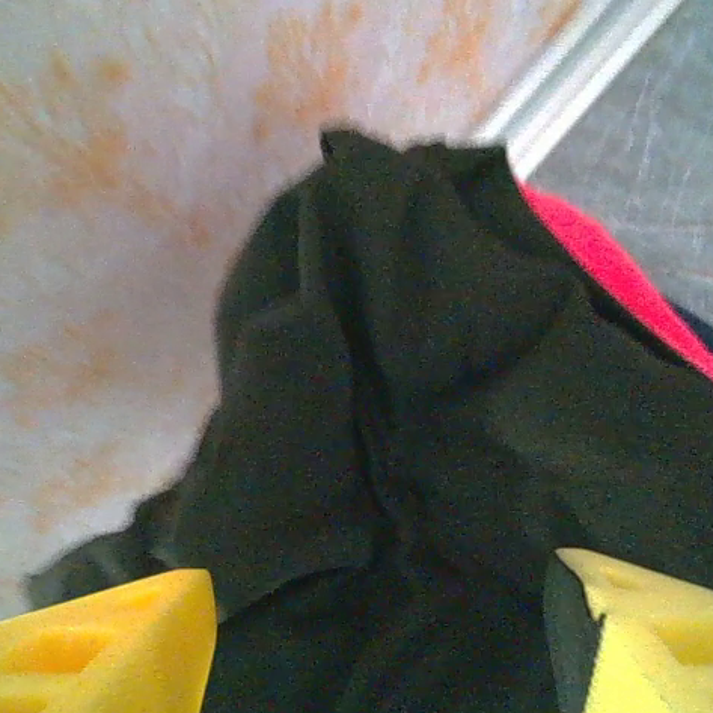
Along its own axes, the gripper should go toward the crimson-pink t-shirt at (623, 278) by seven centimetres right and two centimetres up.
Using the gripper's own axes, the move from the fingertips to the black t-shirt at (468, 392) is two centimetres right, zero centimetres up and six centimetres forward.
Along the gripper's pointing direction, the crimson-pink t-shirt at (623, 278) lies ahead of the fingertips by nine centimetres.
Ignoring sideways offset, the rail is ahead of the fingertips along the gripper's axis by twenty-five centimetres.
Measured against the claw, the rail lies right.
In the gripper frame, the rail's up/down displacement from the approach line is seven centimetres up.
